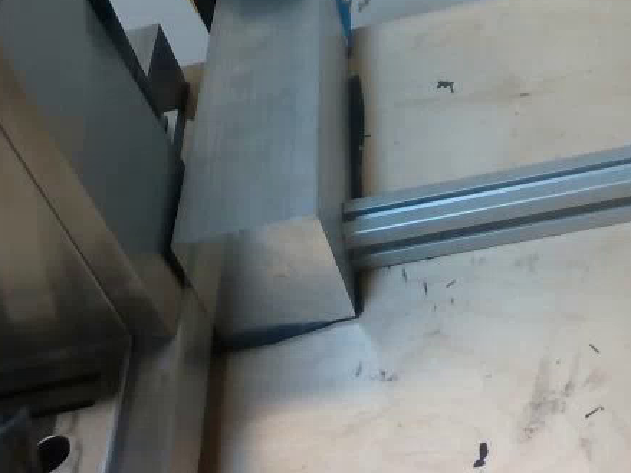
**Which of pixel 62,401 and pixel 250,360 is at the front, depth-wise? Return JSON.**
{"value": "pixel 62,401"}

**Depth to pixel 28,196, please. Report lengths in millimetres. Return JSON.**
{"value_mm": 378}

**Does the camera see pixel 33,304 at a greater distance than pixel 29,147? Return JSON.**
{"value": true}

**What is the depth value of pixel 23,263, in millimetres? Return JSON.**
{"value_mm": 403}

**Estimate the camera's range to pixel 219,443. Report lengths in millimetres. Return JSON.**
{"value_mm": 446}

